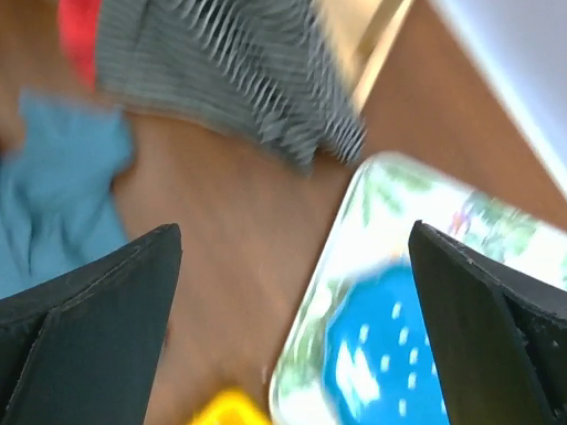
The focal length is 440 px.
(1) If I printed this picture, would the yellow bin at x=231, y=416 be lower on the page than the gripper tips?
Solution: yes
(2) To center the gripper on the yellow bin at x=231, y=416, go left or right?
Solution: left
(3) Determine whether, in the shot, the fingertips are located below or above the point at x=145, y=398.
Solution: above
